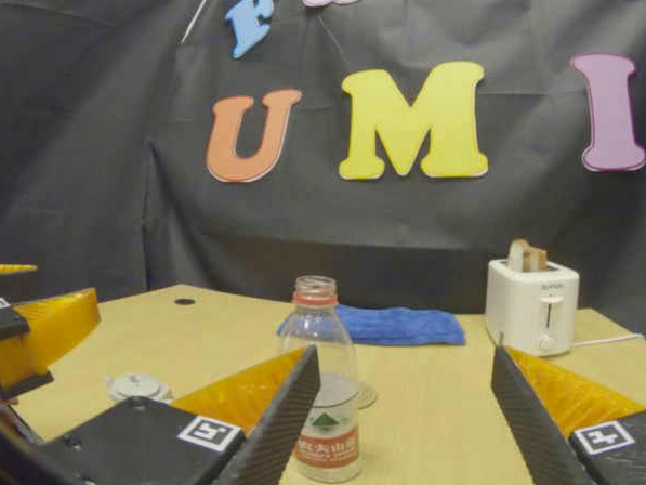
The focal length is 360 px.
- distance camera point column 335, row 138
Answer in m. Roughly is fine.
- 0.84 m
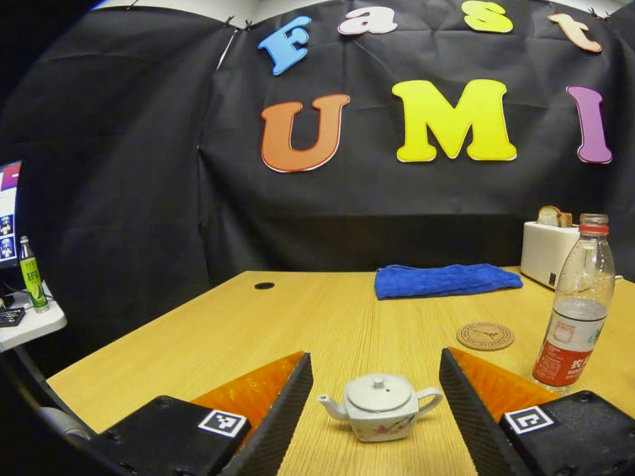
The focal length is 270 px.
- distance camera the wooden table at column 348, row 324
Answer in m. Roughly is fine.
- 0.44 m
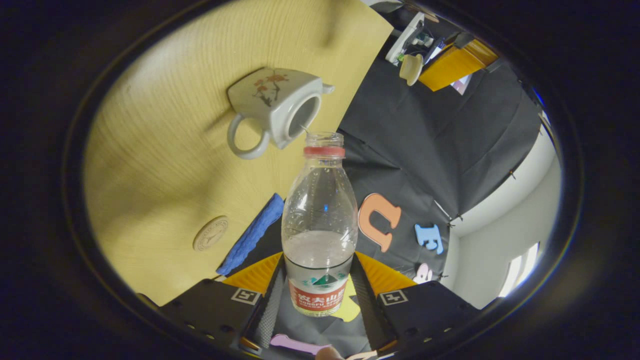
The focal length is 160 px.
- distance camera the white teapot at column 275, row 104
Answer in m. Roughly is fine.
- 0.08 m
